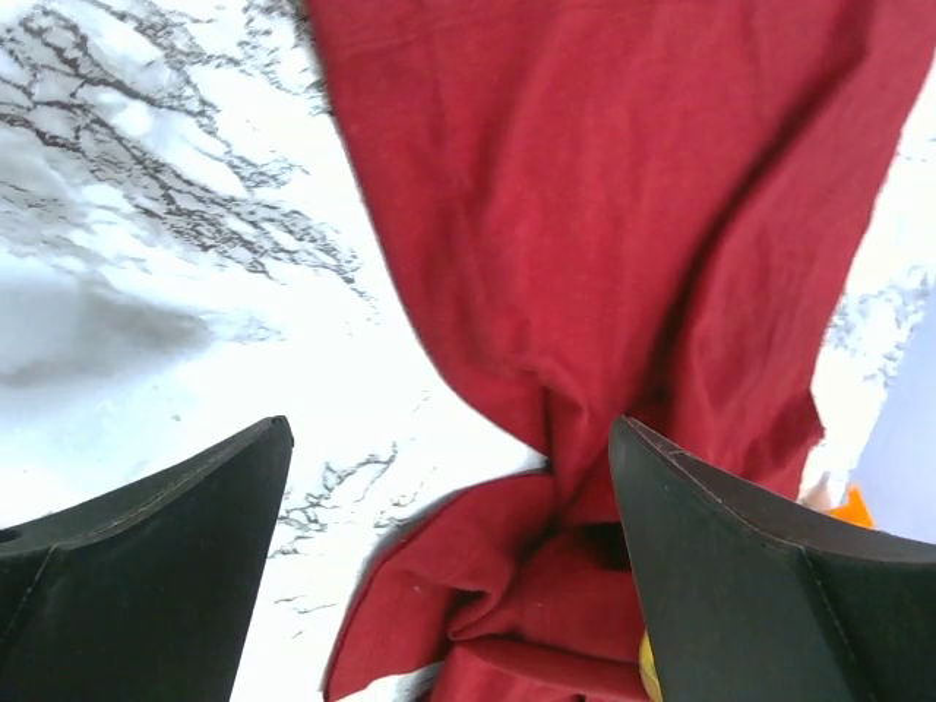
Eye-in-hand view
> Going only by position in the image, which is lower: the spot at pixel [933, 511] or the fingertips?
the spot at pixel [933, 511]
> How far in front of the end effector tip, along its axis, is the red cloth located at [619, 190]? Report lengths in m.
0.138 m
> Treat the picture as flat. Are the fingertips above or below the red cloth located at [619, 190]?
below
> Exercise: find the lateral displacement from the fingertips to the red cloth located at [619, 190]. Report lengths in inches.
right: 2.8 in
